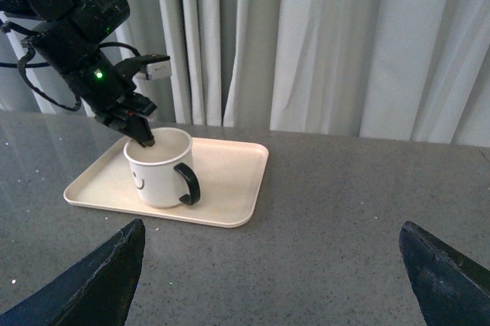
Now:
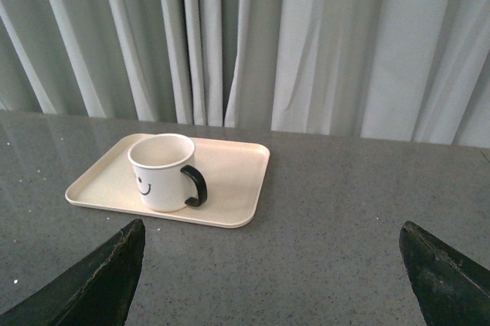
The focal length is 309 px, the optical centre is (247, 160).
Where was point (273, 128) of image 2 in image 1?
[271, 128]
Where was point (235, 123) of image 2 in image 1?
[234, 123]
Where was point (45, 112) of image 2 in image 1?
[43, 112]
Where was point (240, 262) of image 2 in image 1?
[239, 261]
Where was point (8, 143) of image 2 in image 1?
[6, 143]
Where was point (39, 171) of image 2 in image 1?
[37, 171]
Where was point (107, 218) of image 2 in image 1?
[106, 218]
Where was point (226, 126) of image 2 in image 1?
[225, 125]
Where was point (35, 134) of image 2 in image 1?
[33, 134]
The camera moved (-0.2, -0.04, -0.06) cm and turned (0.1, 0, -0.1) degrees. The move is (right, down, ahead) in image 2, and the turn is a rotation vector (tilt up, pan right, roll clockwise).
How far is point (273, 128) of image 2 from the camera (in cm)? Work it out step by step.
Match in image 1: (271, 128)
Lens distortion: small
With the camera's turn undone = (271, 128) rotated by (-0.1, 0, 0.1) degrees = (271, 129)
Parallax in x = 271 - 273 = -2 px, too small to triangulate
Depth by eye: about 68.3 cm
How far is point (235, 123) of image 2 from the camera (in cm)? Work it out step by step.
Match in image 1: (234, 123)
Lens distortion: small
With the camera's turn undone = (234, 123) rotated by (-0.1, 0, 0.1) degrees = (234, 124)
Parallax in x = 234 - 235 = -1 px, too small to triangulate
Depth by eye: about 69.7 cm
